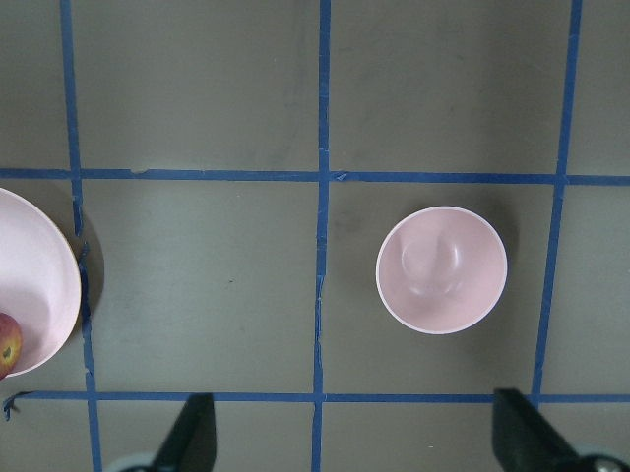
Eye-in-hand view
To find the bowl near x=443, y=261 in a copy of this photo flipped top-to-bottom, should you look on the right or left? Right.
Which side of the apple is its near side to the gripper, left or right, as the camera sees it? Right.
